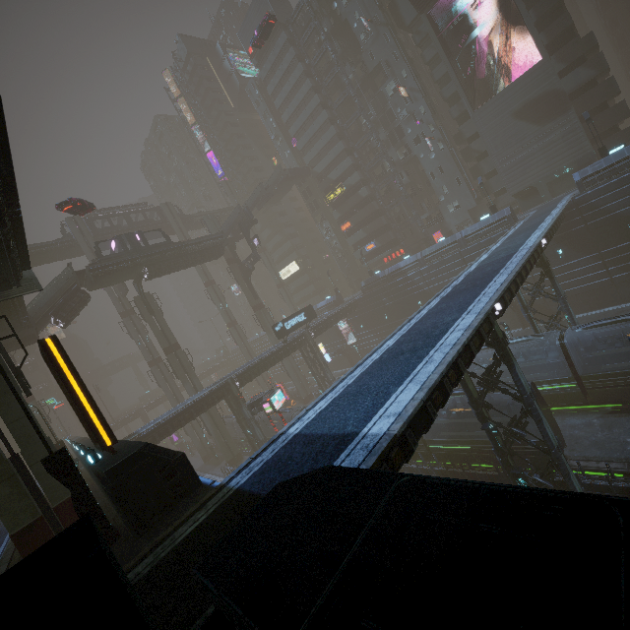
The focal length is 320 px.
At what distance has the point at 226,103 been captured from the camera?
77.1 metres

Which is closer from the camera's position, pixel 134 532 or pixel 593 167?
pixel 134 532

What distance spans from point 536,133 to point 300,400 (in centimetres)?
5280

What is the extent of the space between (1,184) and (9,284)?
7695 mm

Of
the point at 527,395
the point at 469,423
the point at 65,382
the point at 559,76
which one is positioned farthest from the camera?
the point at 559,76

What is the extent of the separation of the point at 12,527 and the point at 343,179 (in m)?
59.6

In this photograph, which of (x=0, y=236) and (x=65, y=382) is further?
(x=0, y=236)

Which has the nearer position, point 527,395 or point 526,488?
point 526,488

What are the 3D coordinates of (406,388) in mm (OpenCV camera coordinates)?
(2507, 2019, 8672)

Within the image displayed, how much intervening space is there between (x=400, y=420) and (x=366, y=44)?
6210 cm

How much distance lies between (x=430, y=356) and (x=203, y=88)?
90.6 m

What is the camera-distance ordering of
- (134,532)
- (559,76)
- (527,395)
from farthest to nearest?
1. (559,76)
2. (527,395)
3. (134,532)

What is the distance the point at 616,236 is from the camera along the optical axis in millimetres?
30578

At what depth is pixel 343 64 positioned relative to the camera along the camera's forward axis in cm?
5316

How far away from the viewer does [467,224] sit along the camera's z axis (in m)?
50.5

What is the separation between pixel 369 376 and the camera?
441 inches

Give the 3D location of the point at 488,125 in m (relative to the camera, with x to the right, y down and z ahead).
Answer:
(23.37, -25.49, 42.38)

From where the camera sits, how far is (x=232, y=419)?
52812 mm

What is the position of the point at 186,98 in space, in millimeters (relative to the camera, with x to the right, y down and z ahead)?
(-31172, -52431, 76438)

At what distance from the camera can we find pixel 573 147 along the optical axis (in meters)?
37.9

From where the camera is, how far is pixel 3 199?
10.8 meters

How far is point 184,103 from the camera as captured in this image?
7981cm

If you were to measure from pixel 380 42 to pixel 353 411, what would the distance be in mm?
59950
